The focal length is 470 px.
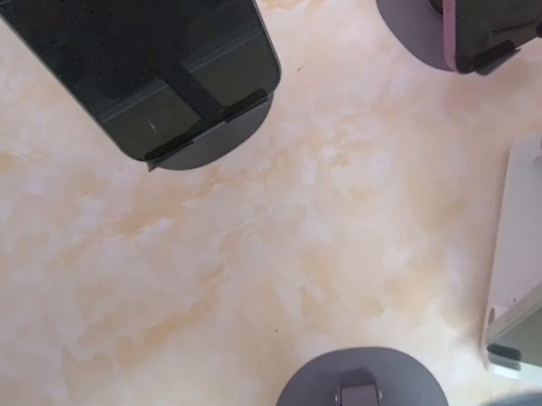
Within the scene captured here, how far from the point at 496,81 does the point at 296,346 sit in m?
0.16

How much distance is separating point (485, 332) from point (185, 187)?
0.16 meters

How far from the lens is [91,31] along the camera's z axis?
0.16m

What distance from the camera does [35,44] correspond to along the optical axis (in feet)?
0.53

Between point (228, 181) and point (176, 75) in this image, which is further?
point (228, 181)

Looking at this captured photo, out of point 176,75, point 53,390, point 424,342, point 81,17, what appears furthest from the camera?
point 53,390

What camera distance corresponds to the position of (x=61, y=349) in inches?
9.30

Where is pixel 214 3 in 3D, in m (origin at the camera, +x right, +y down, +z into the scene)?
(-0.018, -0.066, 0.170)

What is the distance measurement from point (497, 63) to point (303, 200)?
10.9 cm

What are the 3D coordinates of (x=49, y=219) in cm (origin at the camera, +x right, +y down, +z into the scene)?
(-10.3, 0.7, 25.0)

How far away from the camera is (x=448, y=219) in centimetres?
21.9

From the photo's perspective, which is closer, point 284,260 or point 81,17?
point 81,17

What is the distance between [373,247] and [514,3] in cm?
11.9

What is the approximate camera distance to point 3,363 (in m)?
0.24

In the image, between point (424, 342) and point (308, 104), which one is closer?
point (424, 342)

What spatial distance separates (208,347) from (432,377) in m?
0.10

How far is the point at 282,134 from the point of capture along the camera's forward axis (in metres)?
0.24

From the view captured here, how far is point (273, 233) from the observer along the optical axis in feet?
0.76

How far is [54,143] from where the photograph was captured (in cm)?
25.8

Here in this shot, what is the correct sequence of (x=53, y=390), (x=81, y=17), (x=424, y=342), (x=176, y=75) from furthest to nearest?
(x=53, y=390)
(x=424, y=342)
(x=176, y=75)
(x=81, y=17)

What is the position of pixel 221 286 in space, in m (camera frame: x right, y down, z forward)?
(-0.021, 0.037, 0.231)

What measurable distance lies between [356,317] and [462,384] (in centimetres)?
5.7

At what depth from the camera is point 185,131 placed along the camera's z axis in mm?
202
